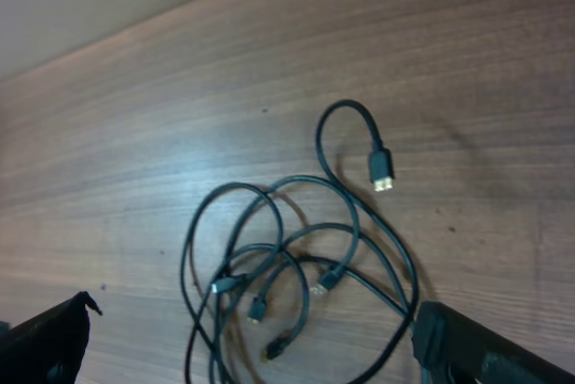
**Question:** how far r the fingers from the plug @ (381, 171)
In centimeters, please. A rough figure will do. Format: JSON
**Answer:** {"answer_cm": 24}

